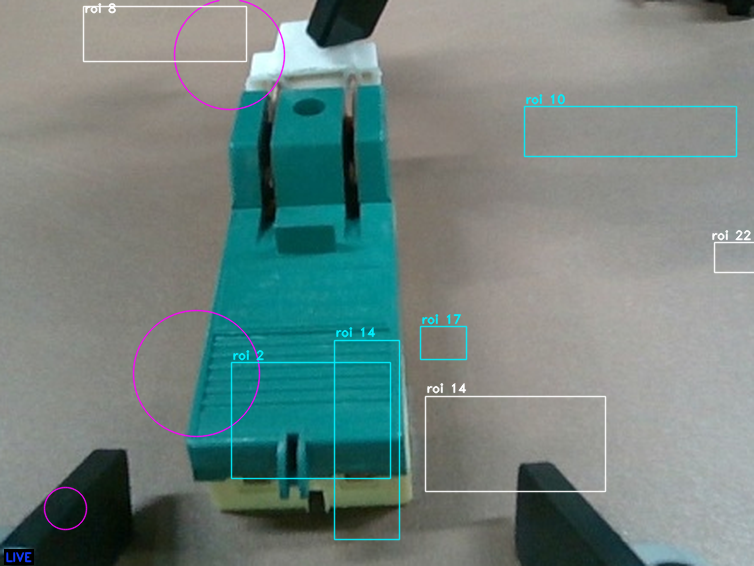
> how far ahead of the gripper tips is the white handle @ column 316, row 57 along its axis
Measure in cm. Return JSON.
{"answer_cm": 4}
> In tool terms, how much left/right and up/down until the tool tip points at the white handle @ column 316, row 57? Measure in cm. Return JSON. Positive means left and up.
{"left_cm": 1, "up_cm": 11}
